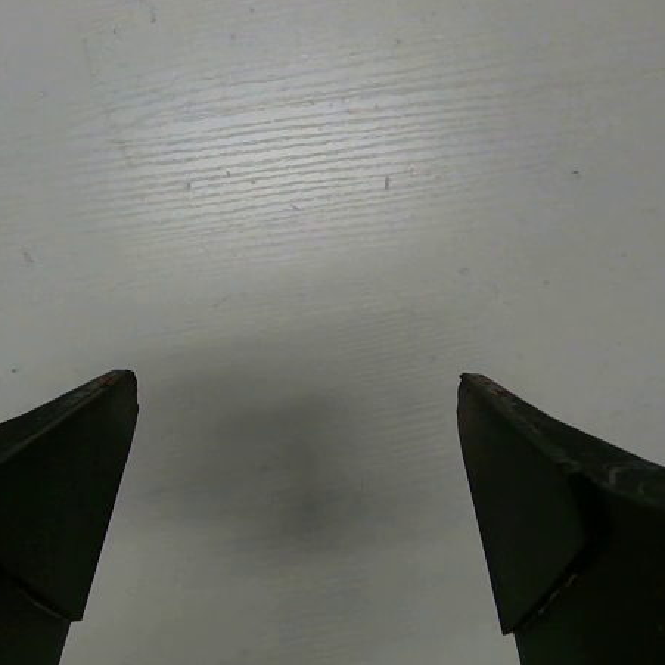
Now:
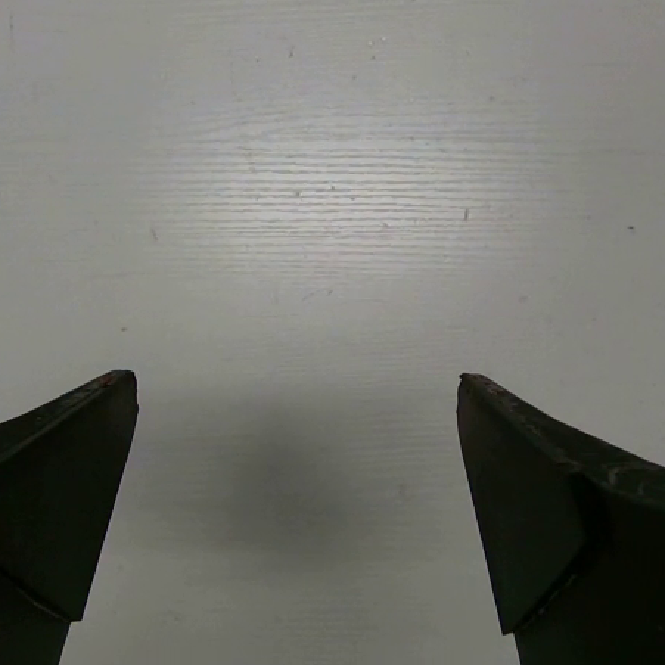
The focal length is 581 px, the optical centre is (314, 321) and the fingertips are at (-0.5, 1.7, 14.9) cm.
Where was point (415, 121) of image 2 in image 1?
[312, 81]
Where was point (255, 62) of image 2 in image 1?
[112, 34]
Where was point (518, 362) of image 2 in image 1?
[470, 339]
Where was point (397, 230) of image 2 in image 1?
[310, 212]
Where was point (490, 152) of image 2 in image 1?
[405, 106]
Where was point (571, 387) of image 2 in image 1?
[530, 358]
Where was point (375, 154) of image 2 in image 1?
[271, 126]
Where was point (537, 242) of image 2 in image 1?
[471, 203]
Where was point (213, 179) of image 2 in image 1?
[87, 182]
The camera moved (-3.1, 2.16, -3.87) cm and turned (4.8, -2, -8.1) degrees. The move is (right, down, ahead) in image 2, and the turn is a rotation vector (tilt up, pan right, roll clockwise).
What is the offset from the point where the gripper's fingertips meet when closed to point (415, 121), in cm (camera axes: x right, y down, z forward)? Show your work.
Match in image 1: (312, 81)
Lens distortion: small
Corrected for the turn = (312, 81) rotated by (-4.8, 2, 8.1) degrees = (361, 139)
Disparity in x = 361 − 415 = -54 px
Pixels from centre = 361 − 314 = 47 px
Depth = (focal length × move right − pixels from centre × move ahead) ÷ disparity = (581 × (-3.1) − 47 × (-3.87)) ÷ (-54) = (-1801.1 − (-181.89)) ÷ (-54) = -1619.21 ÷ (-54) = 30.0 cm
Right of the camera = (x − centre x) × depth ÷ focal length = (415 − 314) × 30.0 ÷ 581 = 5.2 cm
Down from the camera = (y − centre y) × depth ÷ focal length = (121 − 321) × 30.0 ÷ 581 = -10.3 cm
From the fingertips = (right, down, depth) − fingertips = (5.2, -10.3, 30.0) − (-0.5, 1.7, 14.9) = (5.7, -12.0, 15.1) cm
Between the fingers? no
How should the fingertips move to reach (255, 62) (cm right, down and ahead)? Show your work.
Match in image 1: (112, 34)
Lens distortion: small
Corrected for the turn = (112, 34) rotated by (-4.8, 2, 8.1) degrees = (178, 72)
Disparity in x = 178 − 255 = -77 px
Pixels from centre = 178 − 314 = -136 px
Depth = (focal length × move right − pixels from centre × move ahead) ÷ disparity = (581 × (-3.1) − (-136) × (-3.87)) ÷ (-77) = (-1801.1 − 526.32) ÷ (-77) = -2327.42 ÷ (-77) = 30.2 cm
Right of the camera = (x − centre x) × depth ÷ focal length = (255 − 314) × 30.2 ÷ 581 = -3.1 cm
Down from the camera = (y − centre y) × depth ÷ focal length = (62 − 321) × 30.2 ÷ 581 = -13.5 cm
From the fingertips = (right, down, depth) − fingertips = (-3.1, -13.5, 30.2) − (-0.5, 1.7, 14.9) = (-2.6, -15.2, 15.3) cm
Between the fingers? no
